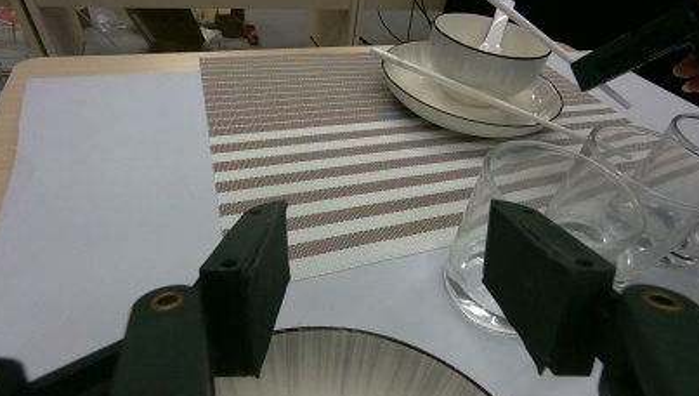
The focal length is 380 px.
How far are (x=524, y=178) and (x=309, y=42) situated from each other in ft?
7.192

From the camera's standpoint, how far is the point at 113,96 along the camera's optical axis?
1.084ft

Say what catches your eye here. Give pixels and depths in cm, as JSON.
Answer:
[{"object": "soup spoon", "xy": [496, 25], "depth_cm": 39.0}]

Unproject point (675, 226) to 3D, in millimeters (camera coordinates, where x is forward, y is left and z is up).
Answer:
(187, -167, -15)

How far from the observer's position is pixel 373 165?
0.304 meters

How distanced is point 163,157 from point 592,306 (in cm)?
28.4

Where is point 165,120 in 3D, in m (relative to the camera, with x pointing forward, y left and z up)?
(0.313, 0.152, 0.064)

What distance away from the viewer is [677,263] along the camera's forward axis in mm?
259

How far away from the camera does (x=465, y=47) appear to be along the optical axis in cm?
32.1

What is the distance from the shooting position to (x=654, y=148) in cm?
24.6

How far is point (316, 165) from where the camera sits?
0.295 meters

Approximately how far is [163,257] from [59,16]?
1763 millimetres

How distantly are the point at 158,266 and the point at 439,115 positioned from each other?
243mm

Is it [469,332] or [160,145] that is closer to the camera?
[469,332]

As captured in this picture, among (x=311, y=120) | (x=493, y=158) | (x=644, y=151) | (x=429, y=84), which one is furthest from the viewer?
(x=429, y=84)

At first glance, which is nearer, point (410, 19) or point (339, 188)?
point (339, 188)

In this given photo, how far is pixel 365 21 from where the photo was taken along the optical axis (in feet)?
7.721

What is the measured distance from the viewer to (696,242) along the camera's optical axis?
0.250 metres
